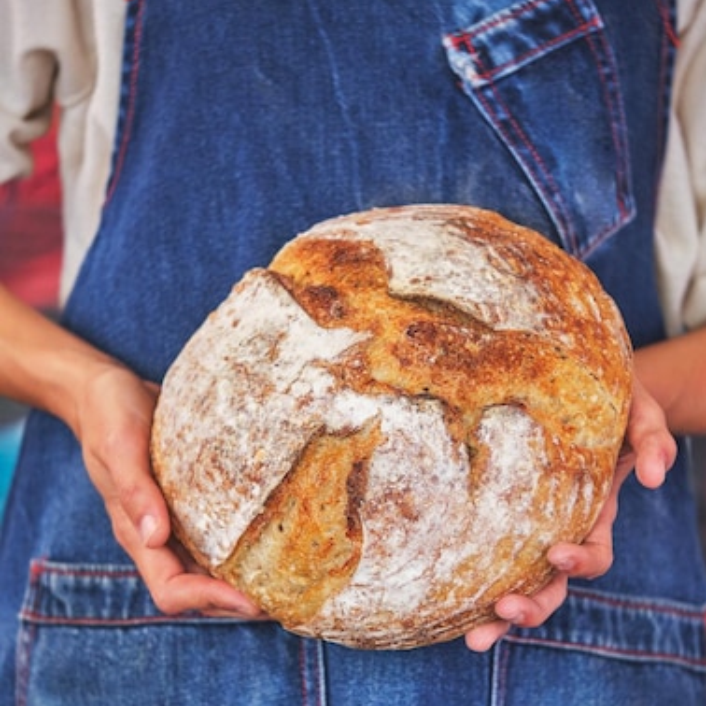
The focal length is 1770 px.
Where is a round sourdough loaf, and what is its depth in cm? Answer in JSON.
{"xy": [395, 423], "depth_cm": 86.3}
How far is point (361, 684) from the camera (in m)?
1.014
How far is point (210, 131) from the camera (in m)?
1.030
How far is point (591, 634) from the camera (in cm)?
106.5
